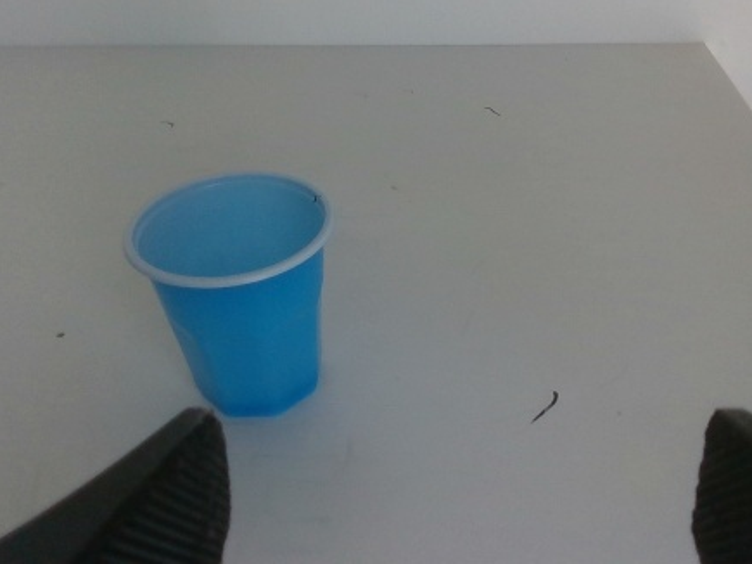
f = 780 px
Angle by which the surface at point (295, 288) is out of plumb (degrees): 9°
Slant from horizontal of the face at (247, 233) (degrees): 80°
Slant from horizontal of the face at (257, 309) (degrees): 81°
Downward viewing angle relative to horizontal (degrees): 38°
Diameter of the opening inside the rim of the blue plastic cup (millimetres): 64 millimeters
